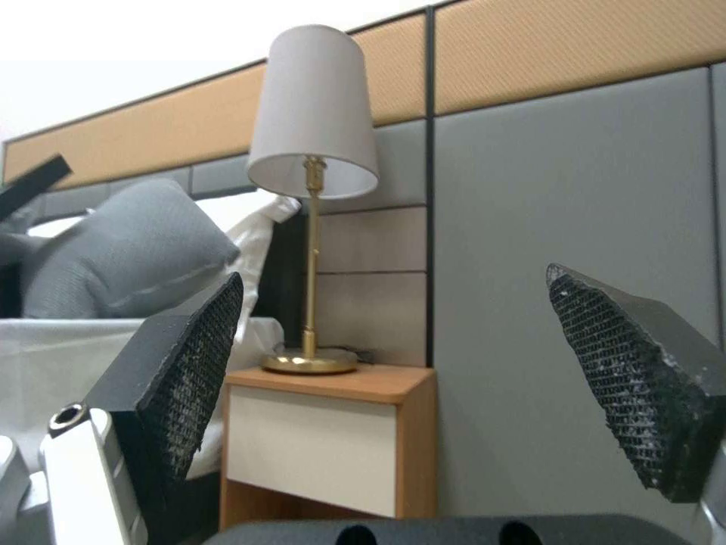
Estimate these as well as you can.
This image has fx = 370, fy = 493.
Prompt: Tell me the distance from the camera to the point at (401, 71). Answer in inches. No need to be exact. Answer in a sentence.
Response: The point at (401, 71) sits 37 in from the camera.

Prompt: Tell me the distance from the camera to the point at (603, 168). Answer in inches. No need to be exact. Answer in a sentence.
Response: The point at (603, 168) sits 29 in from the camera.

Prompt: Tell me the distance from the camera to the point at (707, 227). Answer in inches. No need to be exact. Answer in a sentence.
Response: The point at (707, 227) sits 27 in from the camera.

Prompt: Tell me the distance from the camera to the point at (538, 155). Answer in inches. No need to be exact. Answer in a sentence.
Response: The point at (538, 155) sits 31 in from the camera.

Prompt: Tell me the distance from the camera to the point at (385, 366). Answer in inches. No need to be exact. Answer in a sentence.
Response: The point at (385, 366) sits 35 in from the camera.

